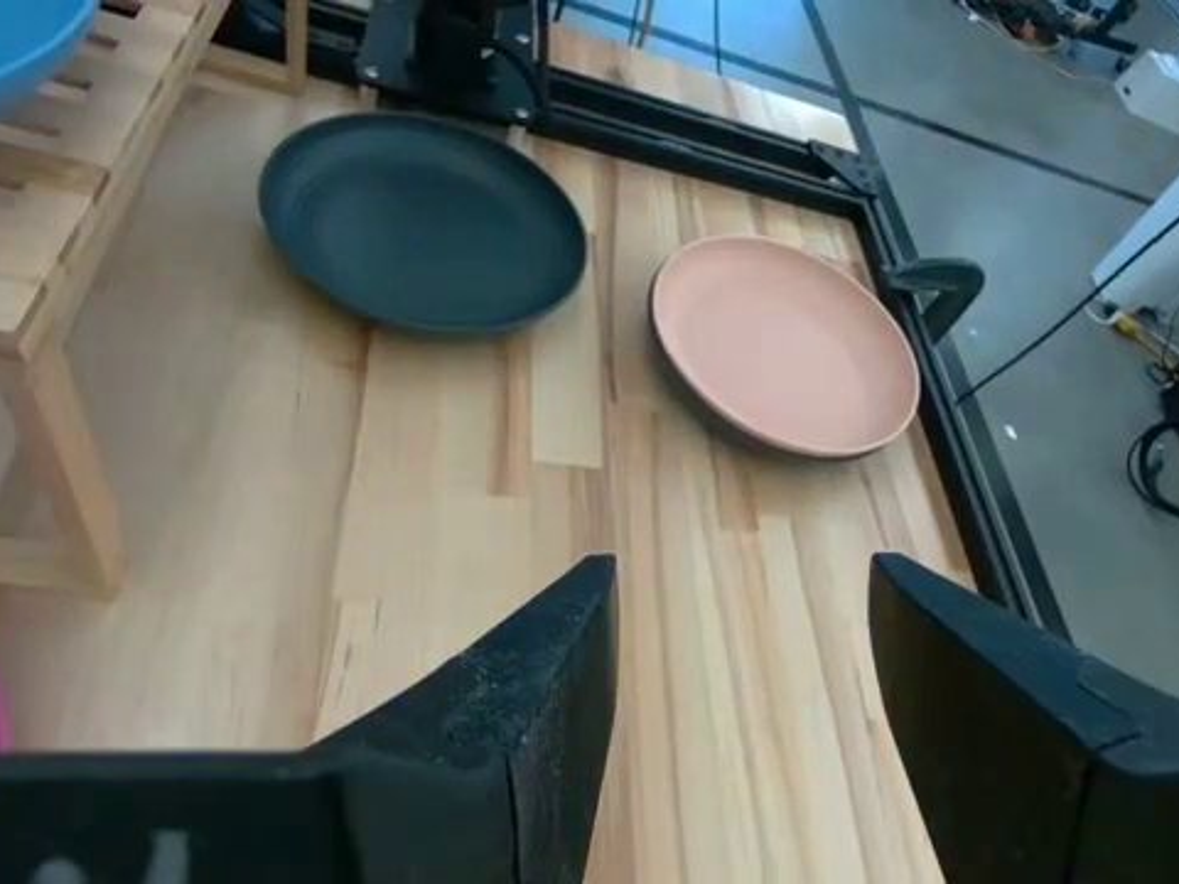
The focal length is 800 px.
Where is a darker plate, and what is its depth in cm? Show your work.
Location: (418, 219)
Edges: (262, 185), (583, 265)
Size in the image = √((583 − 262)² + (265 − 185)²) = 331 px
Physical size ≈ 19.4 cm
Distance = focal length × physical size ÷ size in the image = 800 × 19.4 ÷ 331 = 46.9 cm
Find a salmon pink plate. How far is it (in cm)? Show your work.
Location: (784, 345)
Edges: (654, 284), (913, 413)
Size in the image = √((913 − 654)² + (413 − 284)²) = 289 px
Physical size ≈ 19.7 cm
Distance = focal length × physical size ÷ size in the image = 800 × 19.7 ÷ 289 = 54.5 cm
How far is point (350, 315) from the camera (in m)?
0.457
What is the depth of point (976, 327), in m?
2.308
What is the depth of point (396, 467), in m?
0.413
